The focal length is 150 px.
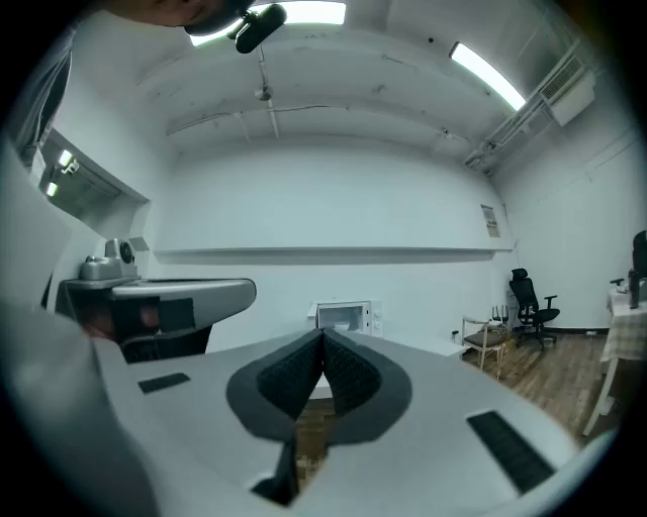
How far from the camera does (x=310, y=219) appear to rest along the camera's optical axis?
4.793 feet

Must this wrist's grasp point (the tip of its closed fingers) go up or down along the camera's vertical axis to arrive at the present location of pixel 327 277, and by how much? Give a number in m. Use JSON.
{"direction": "down", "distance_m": 0.144}

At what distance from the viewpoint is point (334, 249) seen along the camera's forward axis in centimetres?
156.5

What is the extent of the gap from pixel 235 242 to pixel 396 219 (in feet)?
5.516

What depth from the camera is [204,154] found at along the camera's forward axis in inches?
61.60

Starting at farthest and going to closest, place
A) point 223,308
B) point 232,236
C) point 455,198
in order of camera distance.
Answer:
point 455,198
point 232,236
point 223,308

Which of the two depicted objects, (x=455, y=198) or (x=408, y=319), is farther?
(x=455, y=198)

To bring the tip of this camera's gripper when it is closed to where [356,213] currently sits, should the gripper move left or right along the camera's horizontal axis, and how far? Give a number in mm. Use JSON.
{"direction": "right", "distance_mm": 336}

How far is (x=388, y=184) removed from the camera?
1.601 m

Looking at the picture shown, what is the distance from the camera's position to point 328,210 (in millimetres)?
1490

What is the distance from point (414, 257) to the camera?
1594 mm

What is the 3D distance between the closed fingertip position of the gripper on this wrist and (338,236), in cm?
136.7

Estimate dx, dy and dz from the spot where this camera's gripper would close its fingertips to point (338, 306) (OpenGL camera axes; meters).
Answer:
(0.090, -0.236, -0.765)

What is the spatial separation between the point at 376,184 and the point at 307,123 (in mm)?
1185

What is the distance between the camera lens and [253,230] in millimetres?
1409

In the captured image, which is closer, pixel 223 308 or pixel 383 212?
pixel 223 308

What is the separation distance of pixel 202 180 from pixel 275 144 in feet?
3.354

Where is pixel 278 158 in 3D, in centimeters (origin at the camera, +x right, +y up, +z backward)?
(-54.0, 118.4, -158.5)

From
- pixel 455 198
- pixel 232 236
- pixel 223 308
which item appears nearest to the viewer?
pixel 223 308

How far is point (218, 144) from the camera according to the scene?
5.257 feet

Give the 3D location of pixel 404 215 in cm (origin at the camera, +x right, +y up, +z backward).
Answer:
(89.0, 46.3, -153.5)

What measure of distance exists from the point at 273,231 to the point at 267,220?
0.139 m

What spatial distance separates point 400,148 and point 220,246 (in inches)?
101.42

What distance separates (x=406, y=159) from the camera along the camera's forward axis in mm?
1712

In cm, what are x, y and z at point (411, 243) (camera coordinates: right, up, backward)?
(92.6, 14.4, -147.4)

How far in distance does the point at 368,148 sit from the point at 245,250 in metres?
1.955
